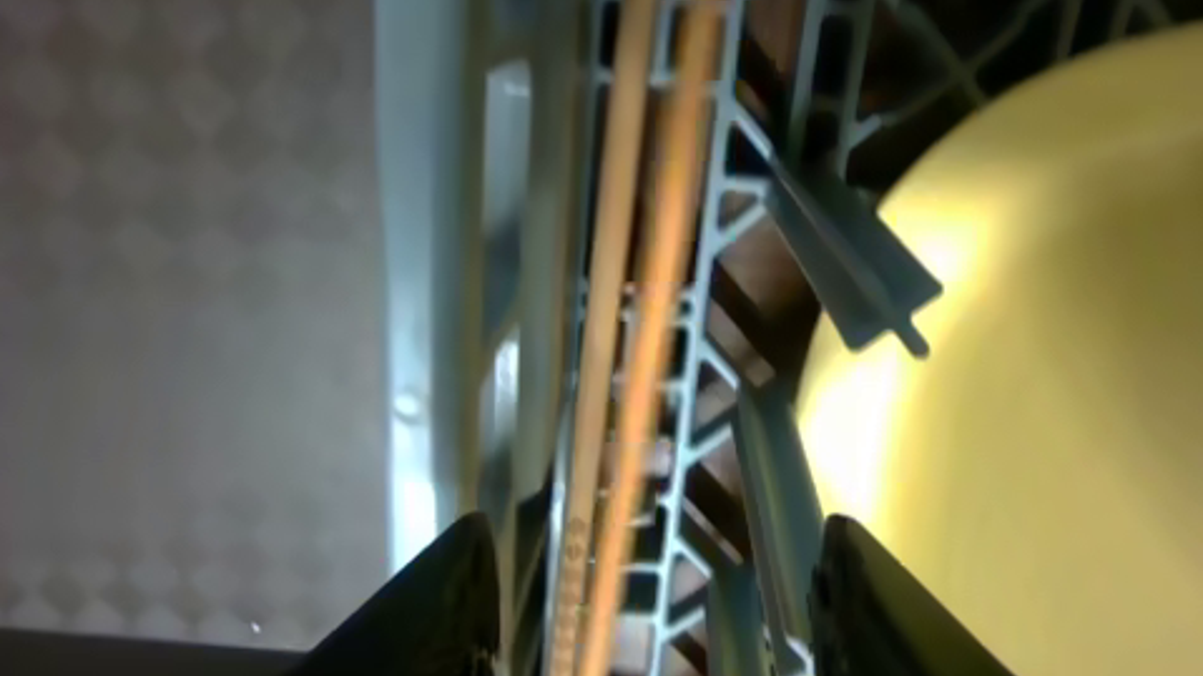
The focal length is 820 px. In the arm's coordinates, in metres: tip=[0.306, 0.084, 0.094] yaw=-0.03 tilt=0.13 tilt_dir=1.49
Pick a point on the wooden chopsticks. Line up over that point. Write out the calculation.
Wooden chopsticks: pixel (656, 217)
Spot straight below the gripper: (647, 321)
Gap right in the picture ≈ 0.002 m
Gap up in the picture ≈ 0.024 m
Picture right, in the arm's axes = (cos(yaw), sin(yaw)) = (cos(-0.03), sin(-0.03)) = (1.000, -0.030)
Picture up, in the arm's axes = (-sin(yaw), cos(yaw)) = (0.030, 1.000)
Move = gap right × picture right + gap up × picture up = 0.002 × (1.000, -0.030) + 0.024 × (0.030, 1.000) = (0.003, 0.024) m
Target = tip + move = (0.306, 0.084) + (0.003, 0.024) = (0.309, 0.108) m
Length of the move = √(0.003² + 0.024²) = 0.024 m
Lined up before the move (within 0.02 m)? 0.024 ≥ 0.02, so no
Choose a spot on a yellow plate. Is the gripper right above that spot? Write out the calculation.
Yellow plate: pixel (1159, 345)
Spot straight below the gripper: (647, 321)
Gap right in the picture ≈ 0.116 m
Gap up in the picture ≈ -0.006 m
Picture right, in the arm's axes = (cos(yaw), sin(yaw)) = (cos(-0.03), sin(-0.03)) = (1.000, -0.030)
Picture up, in the arm's axes = (-sin(yaw), cos(yaw)) = (0.030, 1.000)
Move = gap right × picture right + gap up × picture up = 0.116 × (1.000, -0.030) + (-0.006) × (0.030, 1.000) = (0.116, -0.009) m
Target = tip + move = (0.306, 0.084) + (0.116, -0.009) = (0.422, 0.075) m
Length of the move = √(0.116² + (-0.009)²) = 0.116 m
Lined up (within 0.02 m)? 0.116 ≥ 0.02, so no
